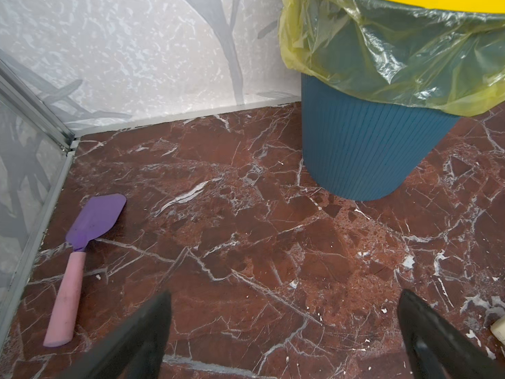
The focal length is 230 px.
Input: Where would the purple trowel land, top or bottom, once the image is given a quarter-turn counterclockwise?
Output: bottom
Input: Which image half, right or left, should the arm drop a lid in so it shares a side with the part of the bin located at 411,48?
Output: right
Input: Would shoving the purple trowel leftward bring it closer to the middle of the picture?
Output: no
Input: If the left half of the photo were blacked out, could you still see the part of the bin located at 411,48?
Output: yes
